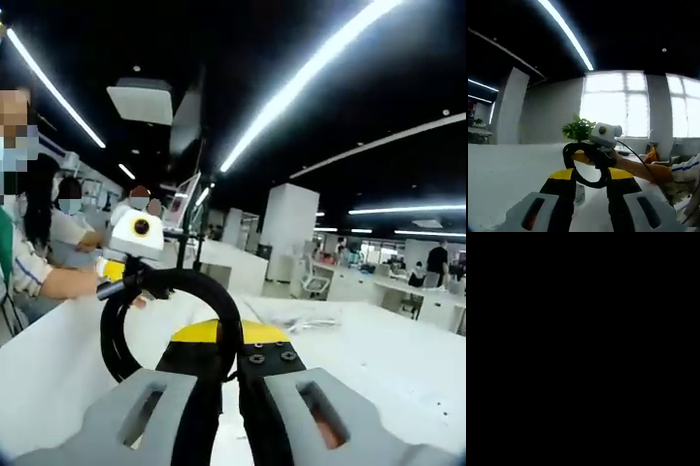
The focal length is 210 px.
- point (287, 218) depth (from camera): 15 feet.
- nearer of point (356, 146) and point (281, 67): Point (281, 67).
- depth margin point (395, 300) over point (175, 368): 7 feet.
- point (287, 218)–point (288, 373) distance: 15 feet.
